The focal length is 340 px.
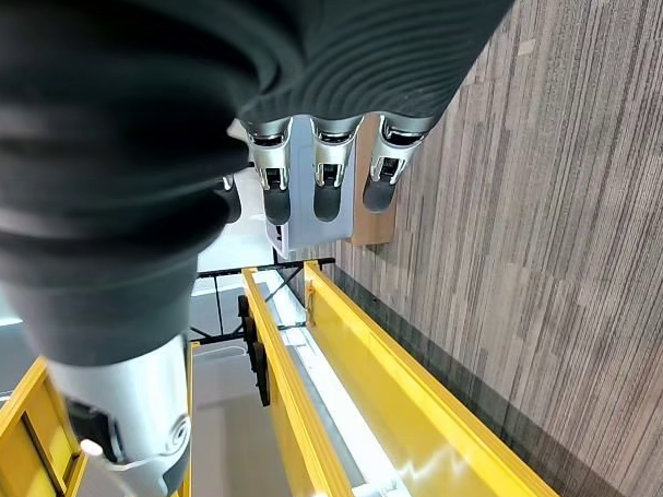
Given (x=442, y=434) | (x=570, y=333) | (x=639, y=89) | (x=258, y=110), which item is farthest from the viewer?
(x=442, y=434)

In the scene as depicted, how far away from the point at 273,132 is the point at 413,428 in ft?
2.813

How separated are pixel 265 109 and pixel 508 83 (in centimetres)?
72.2

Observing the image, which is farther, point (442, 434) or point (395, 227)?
point (395, 227)

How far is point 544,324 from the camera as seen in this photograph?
658 millimetres

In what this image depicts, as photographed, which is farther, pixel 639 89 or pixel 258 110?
pixel 639 89

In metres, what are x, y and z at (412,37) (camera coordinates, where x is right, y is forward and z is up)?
(0.015, 0.068, 0.039)

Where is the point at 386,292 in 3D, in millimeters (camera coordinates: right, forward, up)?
(185, 1178, -150)

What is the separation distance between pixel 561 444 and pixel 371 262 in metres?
0.726

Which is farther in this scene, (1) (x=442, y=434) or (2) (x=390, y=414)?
(2) (x=390, y=414)

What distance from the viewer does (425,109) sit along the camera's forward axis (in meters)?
0.096

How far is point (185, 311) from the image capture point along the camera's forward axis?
0.063 m

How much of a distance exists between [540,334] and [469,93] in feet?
1.645

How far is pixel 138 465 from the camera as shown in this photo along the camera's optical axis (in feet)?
0.208

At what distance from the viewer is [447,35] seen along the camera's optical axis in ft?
0.227

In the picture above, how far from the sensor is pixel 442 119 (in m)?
0.831

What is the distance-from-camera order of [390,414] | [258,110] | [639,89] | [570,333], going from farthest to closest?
[390,414], [570,333], [639,89], [258,110]

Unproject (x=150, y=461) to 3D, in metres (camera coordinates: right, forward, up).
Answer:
(-0.036, 0.065, -0.042)

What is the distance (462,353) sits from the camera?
865mm

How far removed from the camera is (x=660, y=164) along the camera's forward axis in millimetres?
477

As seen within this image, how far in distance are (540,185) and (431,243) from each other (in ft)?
1.049

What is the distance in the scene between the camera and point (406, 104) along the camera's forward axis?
0.298 feet

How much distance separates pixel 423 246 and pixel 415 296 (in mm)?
157
